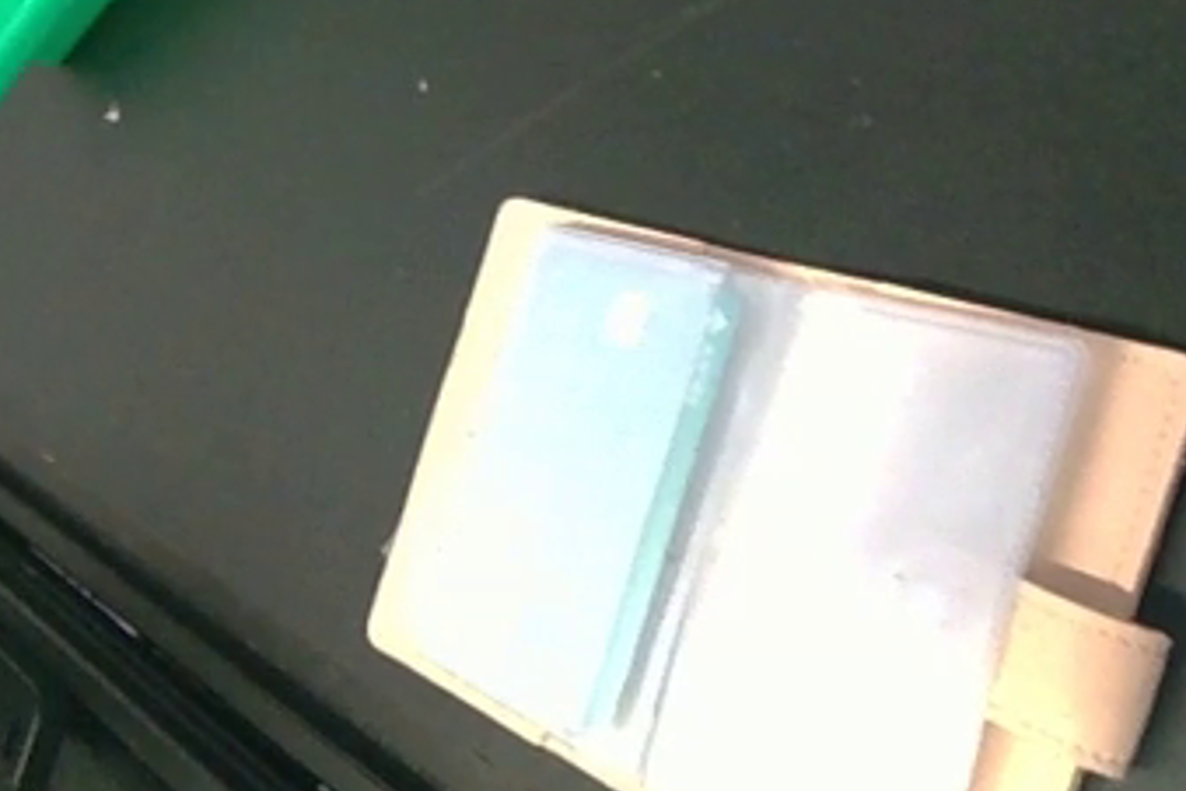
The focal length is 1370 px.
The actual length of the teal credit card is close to 9.5 cm.
